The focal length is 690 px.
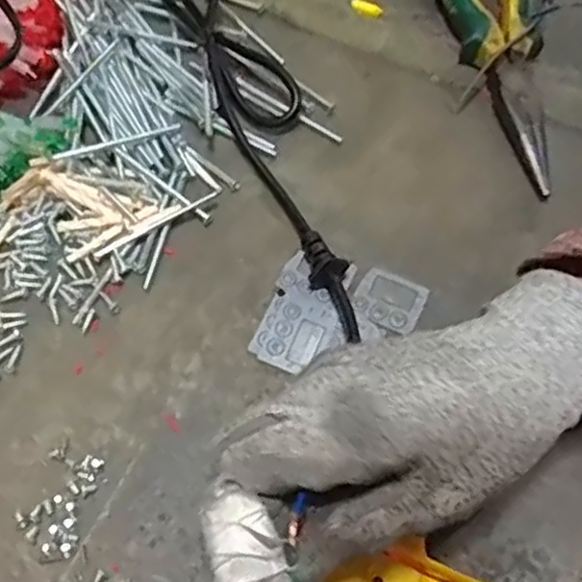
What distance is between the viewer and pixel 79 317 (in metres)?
0.339

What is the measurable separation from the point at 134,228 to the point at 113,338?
59mm

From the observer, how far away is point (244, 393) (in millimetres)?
329

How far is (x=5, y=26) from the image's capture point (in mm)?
384

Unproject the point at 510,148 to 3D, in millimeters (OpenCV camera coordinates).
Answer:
(122, -77, 399)

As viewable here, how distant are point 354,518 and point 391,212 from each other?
18.9 cm

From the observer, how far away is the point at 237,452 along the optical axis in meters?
0.231

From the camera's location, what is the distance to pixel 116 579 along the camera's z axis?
0.926 feet

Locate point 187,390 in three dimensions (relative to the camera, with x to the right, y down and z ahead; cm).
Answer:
(-5.0, 4.8, 32.6)

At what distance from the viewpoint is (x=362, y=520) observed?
23.7 cm

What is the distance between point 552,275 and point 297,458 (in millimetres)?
130

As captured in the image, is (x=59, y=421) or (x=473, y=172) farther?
(x=473, y=172)

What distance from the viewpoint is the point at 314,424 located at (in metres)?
0.227

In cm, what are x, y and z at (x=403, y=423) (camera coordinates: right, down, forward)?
(3.6, 4.4, 22.3)

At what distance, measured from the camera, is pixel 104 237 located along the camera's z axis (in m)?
0.356

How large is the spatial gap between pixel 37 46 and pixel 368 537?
1.055ft

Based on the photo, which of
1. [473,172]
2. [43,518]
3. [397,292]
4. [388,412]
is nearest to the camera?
[388,412]

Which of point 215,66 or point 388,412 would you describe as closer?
point 388,412

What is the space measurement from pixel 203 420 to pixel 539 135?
0.237m

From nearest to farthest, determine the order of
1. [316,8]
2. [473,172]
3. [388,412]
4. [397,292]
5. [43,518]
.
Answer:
1. [388,412]
2. [43,518]
3. [397,292]
4. [473,172]
5. [316,8]

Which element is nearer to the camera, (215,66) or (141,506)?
(141,506)

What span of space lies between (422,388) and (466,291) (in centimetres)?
13.7

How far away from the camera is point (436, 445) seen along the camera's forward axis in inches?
8.89
